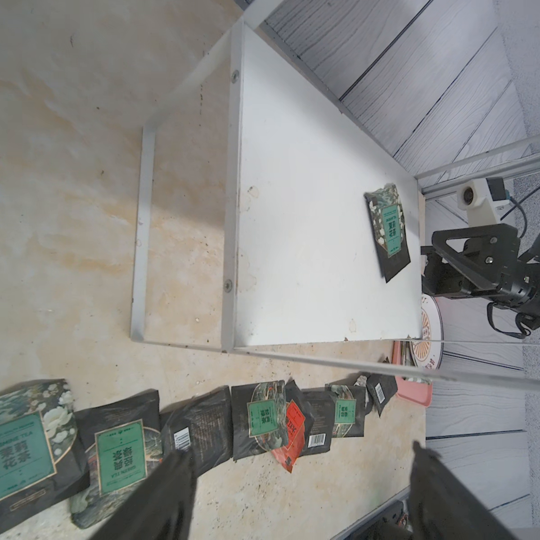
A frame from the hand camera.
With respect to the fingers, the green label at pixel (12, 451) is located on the left.
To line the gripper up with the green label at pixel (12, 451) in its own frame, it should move 0.203 m left and 0.111 m down.
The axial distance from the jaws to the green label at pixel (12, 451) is 0.083 m.
